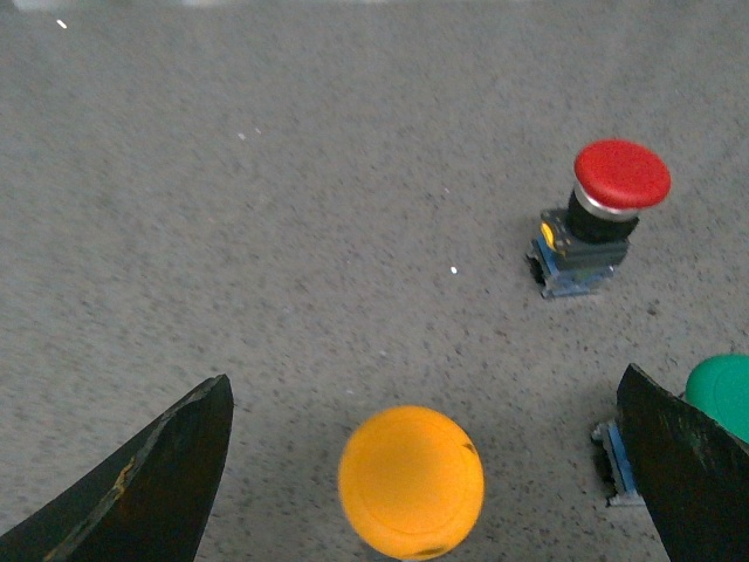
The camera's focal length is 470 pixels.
Prompt: If one sentence says the green button seen at (719, 381) is not left of centre and another says the green button seen at (719, 381) is not right of centre, which sentence is wrong, the second or the first?
Options: the second | the first
Response: the second

Prompt: If the image were cropped to keep only x >= width / 2, would the green button seen at (719, 381) be cut out?
Options: yes | no
Response: no

